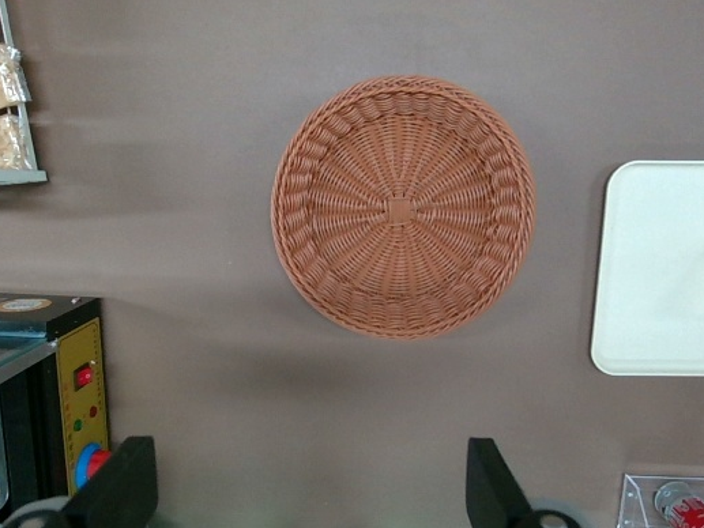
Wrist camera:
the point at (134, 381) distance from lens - 700 millimetres
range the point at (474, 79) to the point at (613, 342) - 367 millimetres
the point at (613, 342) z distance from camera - 658 millimetres
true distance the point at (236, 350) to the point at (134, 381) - 148 millimetres
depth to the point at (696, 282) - 640 millimetres
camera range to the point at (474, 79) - 611 millimetres
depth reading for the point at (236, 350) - 685 millimetres
